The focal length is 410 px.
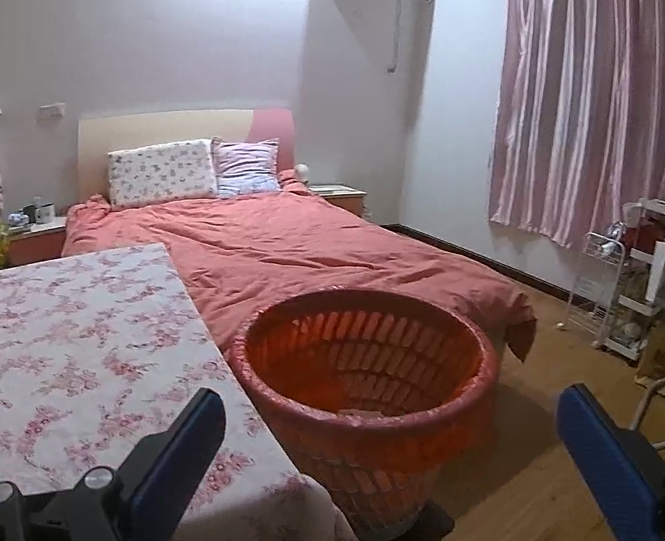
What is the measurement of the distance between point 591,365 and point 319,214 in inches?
61.29

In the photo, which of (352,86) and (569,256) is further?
(352,86)

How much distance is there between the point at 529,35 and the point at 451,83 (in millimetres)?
834

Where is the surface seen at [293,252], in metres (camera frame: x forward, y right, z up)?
(1.526, -0.150, 0.068)

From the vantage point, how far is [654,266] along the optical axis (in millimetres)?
1380

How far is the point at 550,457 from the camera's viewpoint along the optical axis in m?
1.091

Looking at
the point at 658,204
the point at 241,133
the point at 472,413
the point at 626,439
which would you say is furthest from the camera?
the point at 241,133

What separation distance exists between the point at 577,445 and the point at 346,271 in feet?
4.047

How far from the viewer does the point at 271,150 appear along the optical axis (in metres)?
2.660

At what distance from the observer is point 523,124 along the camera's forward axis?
2.341m

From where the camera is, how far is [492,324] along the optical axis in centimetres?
120.7

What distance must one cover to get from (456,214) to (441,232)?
21.9 cm

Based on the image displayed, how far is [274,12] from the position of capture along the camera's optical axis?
245.1cm

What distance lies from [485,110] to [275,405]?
9.557ft

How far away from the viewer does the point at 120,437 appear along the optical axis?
0.253m

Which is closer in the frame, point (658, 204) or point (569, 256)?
point (658, 204)

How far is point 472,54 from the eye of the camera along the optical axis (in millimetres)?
2667

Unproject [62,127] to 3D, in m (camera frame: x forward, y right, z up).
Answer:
(2.004, -1.723, 0.885)

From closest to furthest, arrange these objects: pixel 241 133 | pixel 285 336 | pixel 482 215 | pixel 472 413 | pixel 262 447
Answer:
pixel 262 447, pixel 472 413, pixel 285 336, pixel 241 133, pixel 482 215

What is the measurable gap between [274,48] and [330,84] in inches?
21.14

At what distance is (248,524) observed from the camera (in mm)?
214

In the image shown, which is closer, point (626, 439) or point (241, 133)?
point (626, 439)

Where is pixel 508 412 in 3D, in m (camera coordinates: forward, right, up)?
(1.328, 0.638, -0.530)
